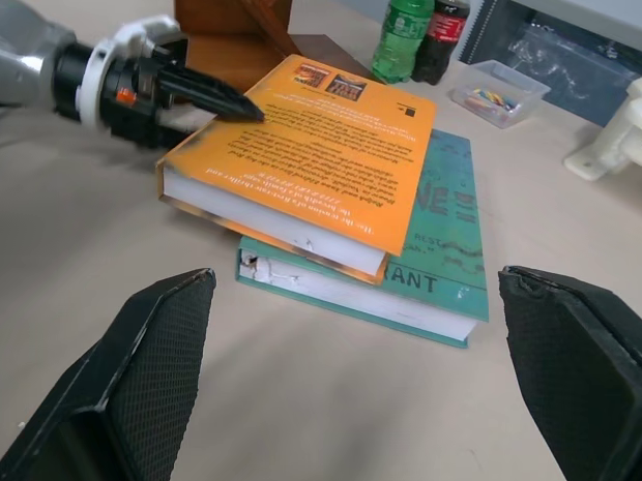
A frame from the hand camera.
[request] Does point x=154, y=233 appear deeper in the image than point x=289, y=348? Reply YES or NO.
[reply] YES
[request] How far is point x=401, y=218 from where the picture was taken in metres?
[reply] Roughly 0.264 m.
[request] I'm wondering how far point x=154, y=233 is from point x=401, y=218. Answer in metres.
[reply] Just about 0.175 m.
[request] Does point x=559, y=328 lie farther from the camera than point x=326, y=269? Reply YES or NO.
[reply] NO
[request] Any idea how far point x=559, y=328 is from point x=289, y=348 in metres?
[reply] Looks like 0.195 m.
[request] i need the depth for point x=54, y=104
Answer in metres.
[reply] Roughly 0.291 m from the viewpoint.
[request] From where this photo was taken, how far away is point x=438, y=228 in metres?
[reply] Maybe 0.318 m.
